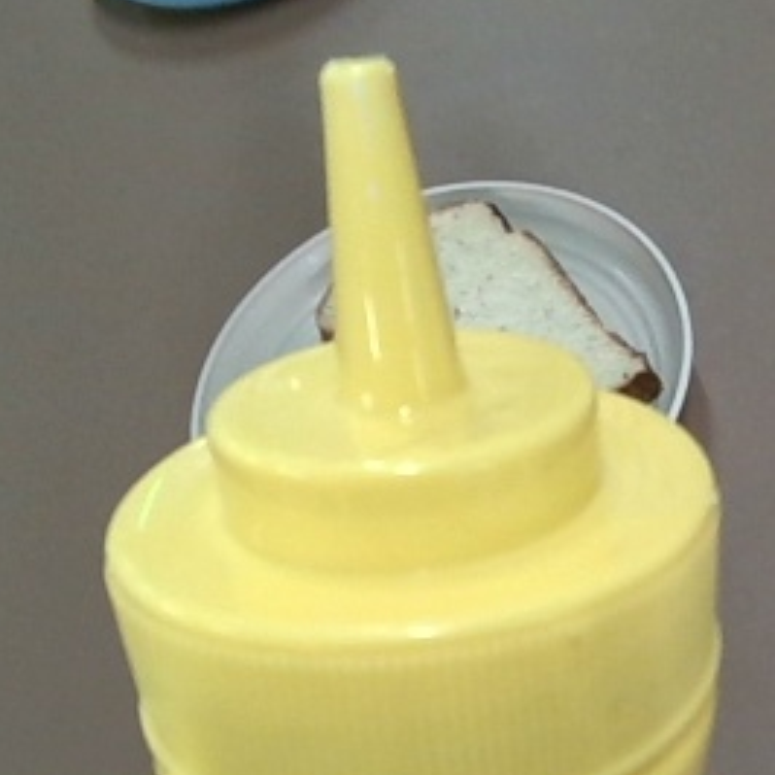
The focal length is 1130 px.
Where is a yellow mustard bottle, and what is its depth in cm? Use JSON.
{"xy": [415, 595], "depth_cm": 9.4}
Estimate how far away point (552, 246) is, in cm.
46.5
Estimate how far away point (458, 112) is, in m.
0.550
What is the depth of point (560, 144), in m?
0.524
